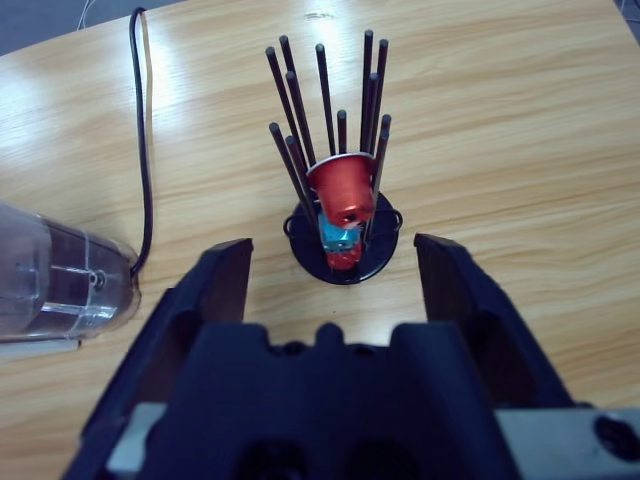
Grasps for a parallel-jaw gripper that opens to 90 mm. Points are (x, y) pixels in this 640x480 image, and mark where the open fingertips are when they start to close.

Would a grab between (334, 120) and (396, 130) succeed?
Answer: No

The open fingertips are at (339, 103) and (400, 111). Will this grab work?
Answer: Yes

